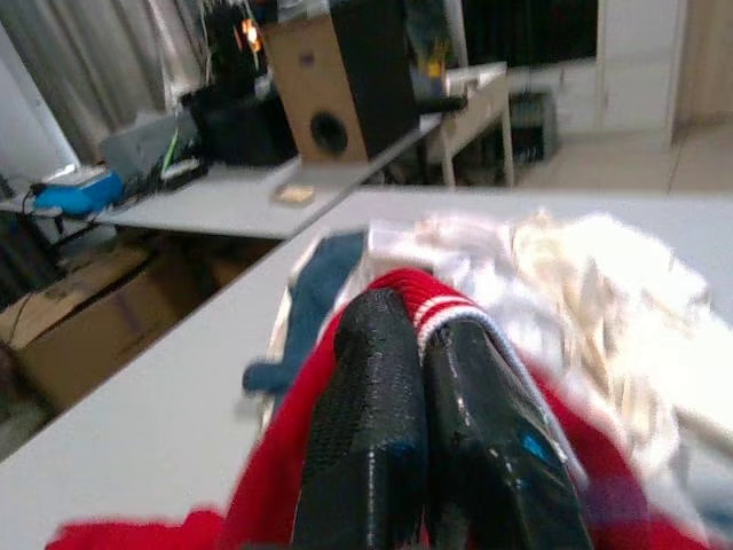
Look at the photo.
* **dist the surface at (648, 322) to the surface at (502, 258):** 15.6 cm
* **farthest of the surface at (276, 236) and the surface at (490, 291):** The surface at (276, 236)
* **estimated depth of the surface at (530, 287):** 42.8 cm
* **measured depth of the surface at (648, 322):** 43.6 cm
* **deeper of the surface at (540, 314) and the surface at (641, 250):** The surface at (641, 250)
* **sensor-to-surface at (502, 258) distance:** 42.0 cm
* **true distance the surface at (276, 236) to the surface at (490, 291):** 59.4 cm
